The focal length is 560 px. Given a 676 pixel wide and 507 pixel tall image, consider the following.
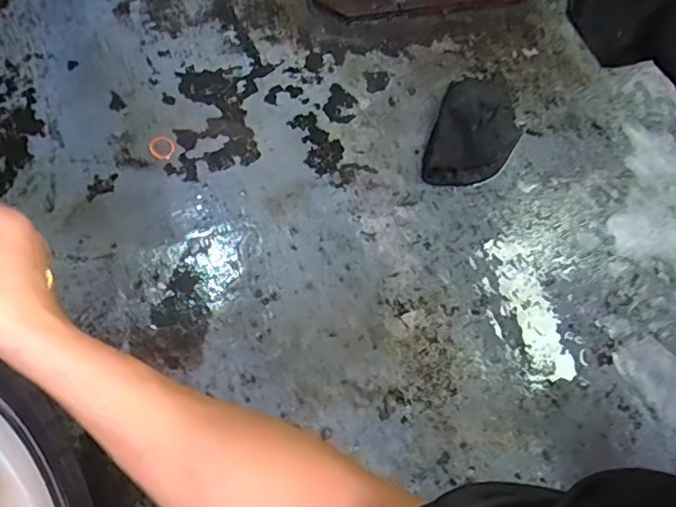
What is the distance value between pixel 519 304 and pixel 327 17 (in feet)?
1.842

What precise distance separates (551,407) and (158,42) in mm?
809

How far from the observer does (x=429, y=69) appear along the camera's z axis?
3.000ft

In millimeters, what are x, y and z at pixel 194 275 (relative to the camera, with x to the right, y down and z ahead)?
(-193, 29, 751)

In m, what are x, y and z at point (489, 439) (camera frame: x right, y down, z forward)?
(0.187, 0.230, 0.689)

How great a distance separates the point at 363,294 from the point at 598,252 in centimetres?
33.9

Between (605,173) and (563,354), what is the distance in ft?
0.971

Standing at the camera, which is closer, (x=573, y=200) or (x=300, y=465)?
(x=300, y=465)

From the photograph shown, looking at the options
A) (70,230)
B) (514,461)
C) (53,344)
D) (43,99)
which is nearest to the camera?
(53,344)

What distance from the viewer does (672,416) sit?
0.702m

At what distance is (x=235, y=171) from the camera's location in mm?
827

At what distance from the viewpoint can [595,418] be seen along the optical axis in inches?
27.58

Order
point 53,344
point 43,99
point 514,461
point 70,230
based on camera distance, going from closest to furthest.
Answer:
point 53,344, point 514,461, point 70,230, point 43,99

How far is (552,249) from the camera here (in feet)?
2.576

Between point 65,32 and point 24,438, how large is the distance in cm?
69.4

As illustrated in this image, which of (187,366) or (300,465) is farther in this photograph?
(187,366)

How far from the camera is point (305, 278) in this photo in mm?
759

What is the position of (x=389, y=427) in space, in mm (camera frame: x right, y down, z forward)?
(63, 215, 687)

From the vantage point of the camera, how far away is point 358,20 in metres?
0.944

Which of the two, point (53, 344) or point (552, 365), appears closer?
point (53, 344)

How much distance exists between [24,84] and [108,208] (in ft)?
0.877

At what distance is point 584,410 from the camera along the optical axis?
705 millimetres

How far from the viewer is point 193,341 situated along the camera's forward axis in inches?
28.26
